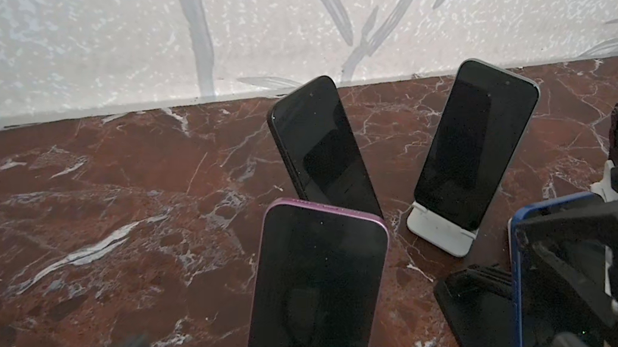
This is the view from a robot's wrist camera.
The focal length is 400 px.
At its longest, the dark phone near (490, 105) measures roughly 14.5cm.
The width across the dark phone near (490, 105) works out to 6.9cm.
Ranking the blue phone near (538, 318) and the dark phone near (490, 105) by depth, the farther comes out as the dark phone.
